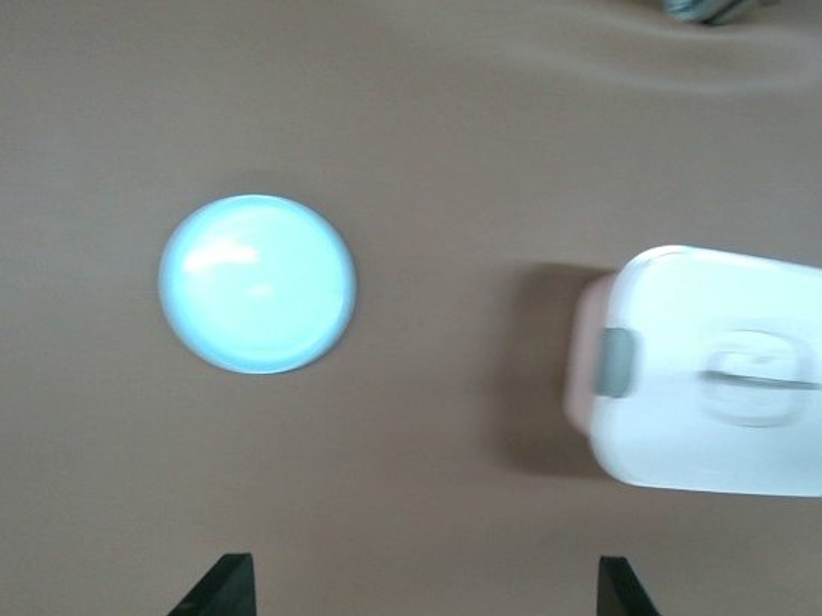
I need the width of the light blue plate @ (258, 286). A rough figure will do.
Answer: About 20 centimeters across.
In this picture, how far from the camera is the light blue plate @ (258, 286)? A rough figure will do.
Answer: Roughly 62 centimeters.
